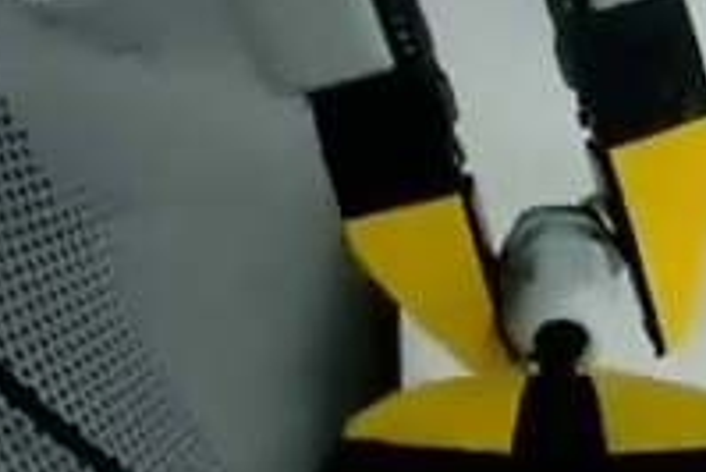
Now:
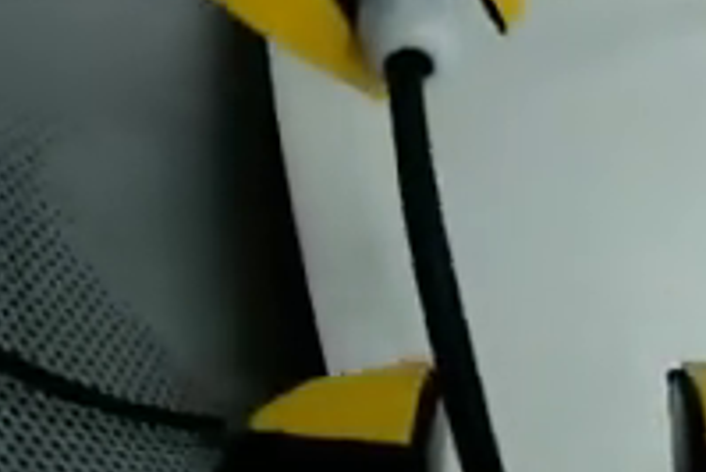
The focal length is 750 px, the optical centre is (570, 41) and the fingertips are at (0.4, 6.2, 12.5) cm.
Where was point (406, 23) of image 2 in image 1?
[552, 293]
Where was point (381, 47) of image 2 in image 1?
[526, 324]
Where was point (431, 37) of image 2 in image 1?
[579, 308]
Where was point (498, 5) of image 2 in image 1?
[663, 330]
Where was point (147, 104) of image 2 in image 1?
[254, 238]
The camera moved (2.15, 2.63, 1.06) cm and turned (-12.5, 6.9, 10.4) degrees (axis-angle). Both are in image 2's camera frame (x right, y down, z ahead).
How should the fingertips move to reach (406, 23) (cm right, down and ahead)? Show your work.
In image 1: (552, 293)
Lens distortion: too large to triangulate
Depth ≈ 13.2 cm
Right of the camera = (x − centre x) × depth ÷ focal length = (406 − 570) × 13.2 ÷ 750 = -2.9 cm
Down from the camera = (y − centre y) × depth ÷ focal length = (23 − 41) × 13.2 ÷ 750 = -0.3 cm
Offset = (right, down, depth) − fingertips = (-2.9, -0.3, 13.2) − (0.4, 6.2, 12.5) = (-3.3, -6.5, 0.7) cm
Between the fingers? no
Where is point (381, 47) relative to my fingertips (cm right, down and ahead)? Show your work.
In image 1: (526, 324)
Lens distortion: too large to triangulate
Depth ≈ 13.3 cm
Right of the camera = (x − centre x) × depth ÷ focal length = (381 − 570) × 13.3 ÷ 750 = -3.4 cm
Down from the camera = (y − centre y) × depth ÷ focal length = (47 − 41) × 13.3 ÷ 750 = 0.1 cm
Offset = (right, down, depth) − fingertips = (-3.4, 0.1, 13.3) − (0.4, 6.2, 12.5) = (-3.8, -6.1, 0.8) cm
Between the fingers? no
